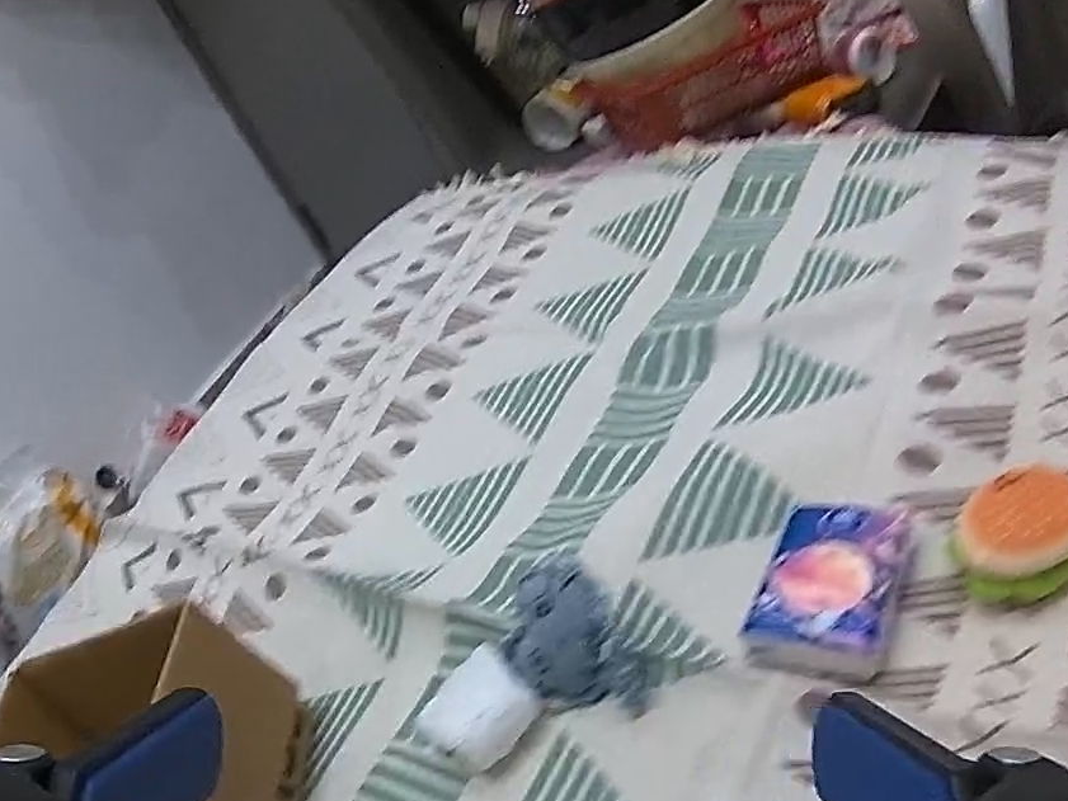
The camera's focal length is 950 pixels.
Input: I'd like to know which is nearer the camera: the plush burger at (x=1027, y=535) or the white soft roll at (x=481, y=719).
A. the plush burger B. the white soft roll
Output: A
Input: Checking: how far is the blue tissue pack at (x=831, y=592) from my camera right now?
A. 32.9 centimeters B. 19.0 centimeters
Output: A
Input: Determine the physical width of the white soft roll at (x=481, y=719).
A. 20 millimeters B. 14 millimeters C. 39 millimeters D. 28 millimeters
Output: C
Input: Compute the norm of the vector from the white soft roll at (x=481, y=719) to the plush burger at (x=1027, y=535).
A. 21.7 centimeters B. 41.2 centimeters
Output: A
